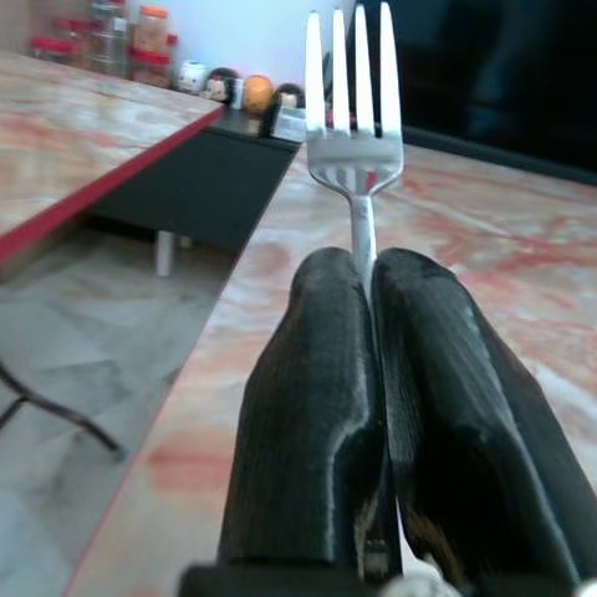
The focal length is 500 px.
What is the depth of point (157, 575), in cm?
14.7
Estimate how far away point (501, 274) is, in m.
0.434
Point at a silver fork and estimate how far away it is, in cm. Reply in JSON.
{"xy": [356, 162], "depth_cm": 12.3}
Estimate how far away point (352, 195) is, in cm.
11.9
